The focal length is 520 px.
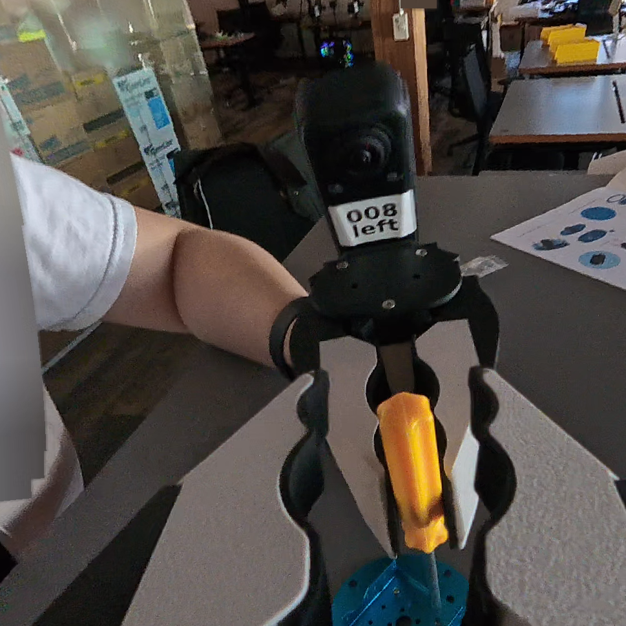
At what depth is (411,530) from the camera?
16.2 centimetres

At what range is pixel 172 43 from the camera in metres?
4.001

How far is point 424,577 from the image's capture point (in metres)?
0.238

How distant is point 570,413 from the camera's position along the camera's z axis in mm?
330

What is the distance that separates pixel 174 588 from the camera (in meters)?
0.072

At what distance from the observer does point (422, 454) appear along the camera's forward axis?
5.85 inches

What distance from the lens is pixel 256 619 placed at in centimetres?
6.5

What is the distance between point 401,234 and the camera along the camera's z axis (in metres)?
0.269

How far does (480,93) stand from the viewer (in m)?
3.121
